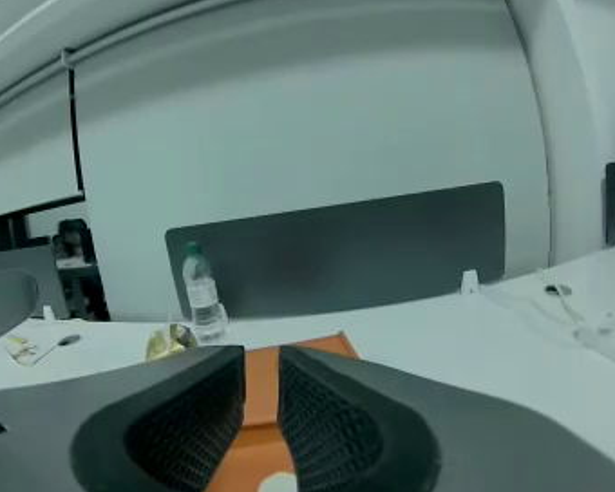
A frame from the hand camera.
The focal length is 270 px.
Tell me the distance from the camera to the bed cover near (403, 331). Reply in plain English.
This photo doesn't show any bed cover.
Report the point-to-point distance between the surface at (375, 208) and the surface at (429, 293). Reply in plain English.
253mm
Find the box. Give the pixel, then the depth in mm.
(232, 469), 280mm
